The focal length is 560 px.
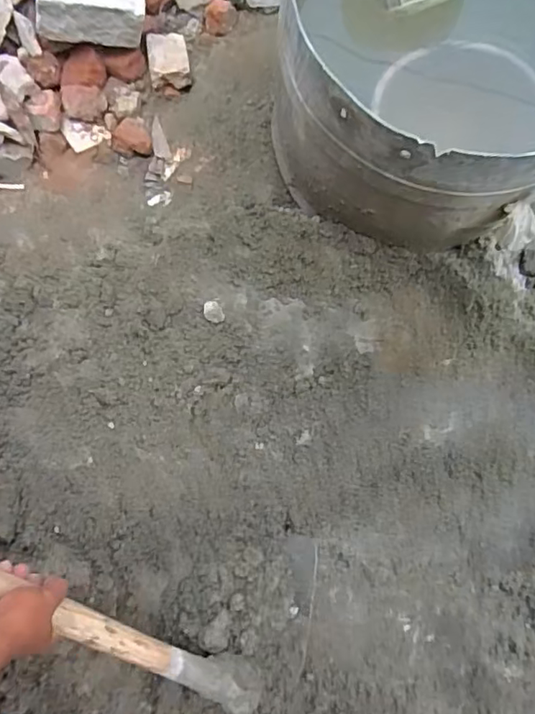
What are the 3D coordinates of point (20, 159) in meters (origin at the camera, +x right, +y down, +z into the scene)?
(-0.499, -0.398, 1.122)

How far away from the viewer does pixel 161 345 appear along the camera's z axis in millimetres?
1051

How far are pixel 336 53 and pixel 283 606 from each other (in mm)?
920

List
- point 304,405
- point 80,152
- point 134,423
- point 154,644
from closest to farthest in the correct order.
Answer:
point 154,644
point 134,423
point 304,405
point 80,152

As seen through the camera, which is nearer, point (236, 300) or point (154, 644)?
point (154, 644)

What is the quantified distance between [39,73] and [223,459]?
86.1 cm

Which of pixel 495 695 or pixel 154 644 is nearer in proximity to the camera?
pixel 154 644

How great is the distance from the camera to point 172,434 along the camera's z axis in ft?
3.06

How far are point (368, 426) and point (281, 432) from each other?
0.521ft

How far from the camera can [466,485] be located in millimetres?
999

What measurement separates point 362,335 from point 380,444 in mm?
216

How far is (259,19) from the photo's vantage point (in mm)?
1234

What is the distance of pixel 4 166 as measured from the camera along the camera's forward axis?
1116mm

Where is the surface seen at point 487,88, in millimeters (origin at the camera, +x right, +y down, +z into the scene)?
(362, -442, 926)

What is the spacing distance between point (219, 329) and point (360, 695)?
2.188 feet

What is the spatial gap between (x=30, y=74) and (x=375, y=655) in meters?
1.27

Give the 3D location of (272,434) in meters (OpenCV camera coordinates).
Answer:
(0.009, 0.142, 1.035)

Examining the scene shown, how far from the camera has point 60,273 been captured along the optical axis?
1106 mm

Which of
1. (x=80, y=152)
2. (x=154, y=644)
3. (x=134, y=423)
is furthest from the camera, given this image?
(x=80, y=152)

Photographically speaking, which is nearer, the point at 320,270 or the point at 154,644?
the point at 154,644

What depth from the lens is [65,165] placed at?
115.9 cm

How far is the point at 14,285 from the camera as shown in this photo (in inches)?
43.08

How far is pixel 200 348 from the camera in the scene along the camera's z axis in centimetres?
106.9
